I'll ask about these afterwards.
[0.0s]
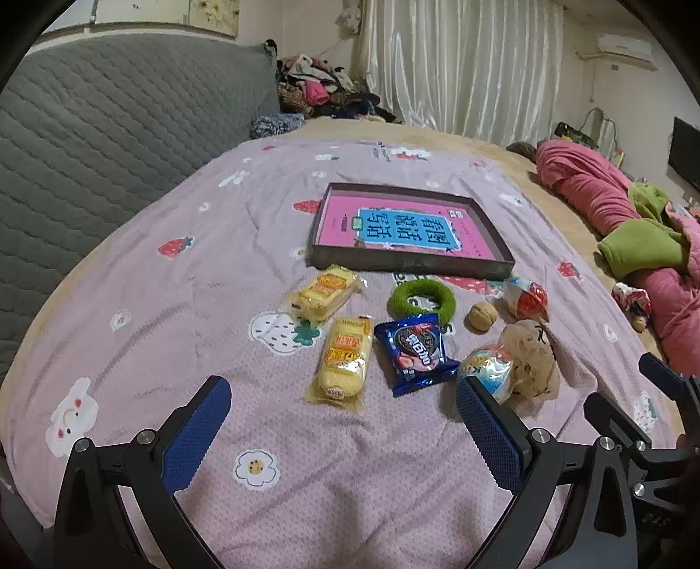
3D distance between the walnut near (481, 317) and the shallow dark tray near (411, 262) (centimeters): 12.5
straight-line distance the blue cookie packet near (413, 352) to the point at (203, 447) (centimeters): 19.8
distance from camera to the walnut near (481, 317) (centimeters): 27.3
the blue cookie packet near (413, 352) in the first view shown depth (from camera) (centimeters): 23.9
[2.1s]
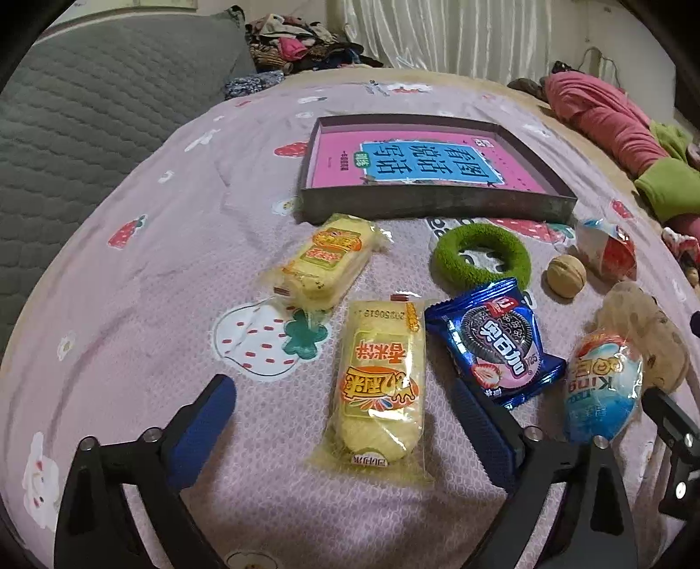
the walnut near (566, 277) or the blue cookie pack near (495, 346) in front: blue cookie pack
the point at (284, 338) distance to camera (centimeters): 15.8
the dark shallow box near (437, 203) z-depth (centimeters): 22.5
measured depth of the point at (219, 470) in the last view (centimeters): 10.8
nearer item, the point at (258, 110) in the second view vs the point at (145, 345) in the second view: point at (145, 345) in the second view
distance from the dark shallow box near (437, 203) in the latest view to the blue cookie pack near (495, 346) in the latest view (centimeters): 15.1
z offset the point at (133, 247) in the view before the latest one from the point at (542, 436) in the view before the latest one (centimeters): 29.9
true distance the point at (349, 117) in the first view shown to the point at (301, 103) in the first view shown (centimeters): 35.1
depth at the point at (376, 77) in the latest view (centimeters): 79.4
